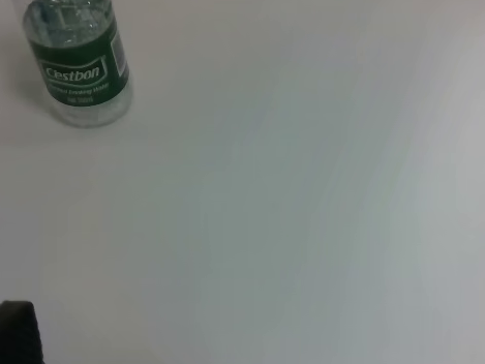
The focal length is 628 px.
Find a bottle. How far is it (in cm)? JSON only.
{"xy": [74, 51], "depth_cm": 38.1}
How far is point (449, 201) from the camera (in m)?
0.434
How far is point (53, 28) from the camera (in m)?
0.371
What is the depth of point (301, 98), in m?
0.479
